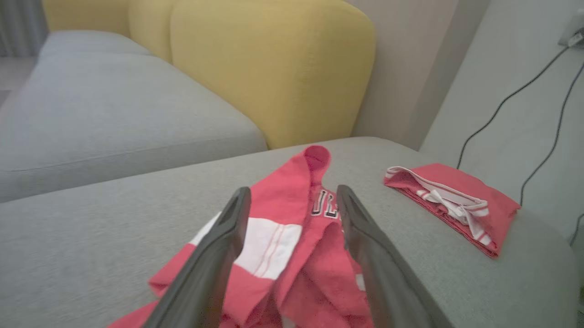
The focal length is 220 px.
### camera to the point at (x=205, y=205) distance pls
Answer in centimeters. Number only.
27.0

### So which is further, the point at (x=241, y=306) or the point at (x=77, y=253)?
point at (x=77, y=253)

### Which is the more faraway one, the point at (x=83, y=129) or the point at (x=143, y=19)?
point at (x=143, y=19)

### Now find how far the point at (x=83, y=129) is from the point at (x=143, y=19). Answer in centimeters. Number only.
165.6

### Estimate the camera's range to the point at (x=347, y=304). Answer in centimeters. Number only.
14.1

